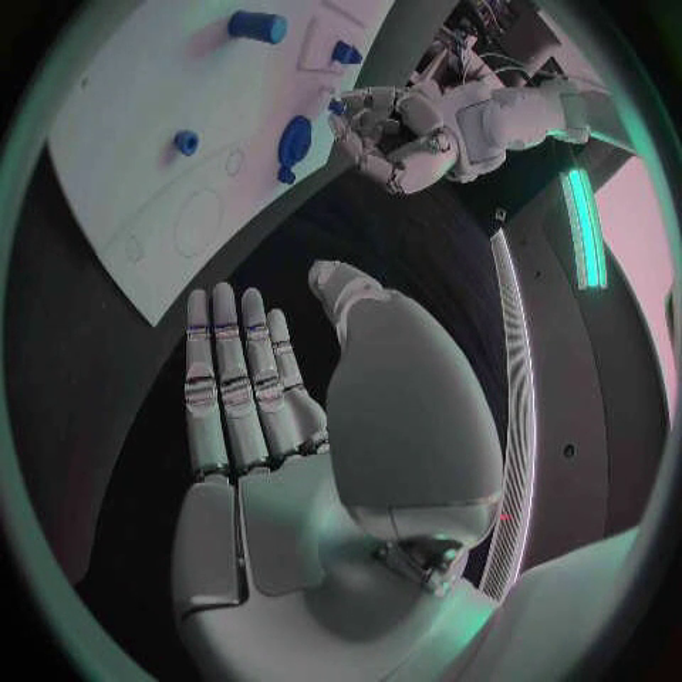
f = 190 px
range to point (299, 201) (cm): 37.9
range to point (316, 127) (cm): 22.1
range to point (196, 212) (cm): 14.1
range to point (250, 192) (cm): 20.0
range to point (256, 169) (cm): 18.1
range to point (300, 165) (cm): 26.3
